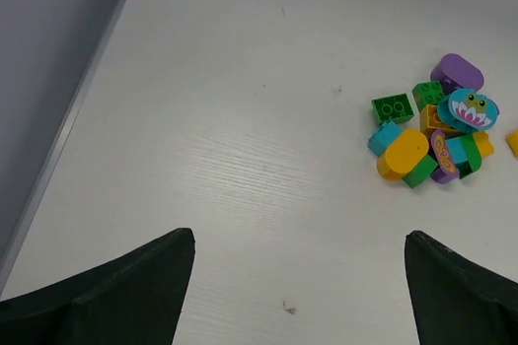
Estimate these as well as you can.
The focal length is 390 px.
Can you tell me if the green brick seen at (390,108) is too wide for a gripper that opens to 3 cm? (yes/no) yes
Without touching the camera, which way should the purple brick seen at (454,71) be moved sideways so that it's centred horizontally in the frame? left
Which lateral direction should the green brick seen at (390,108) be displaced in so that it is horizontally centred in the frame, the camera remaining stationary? left
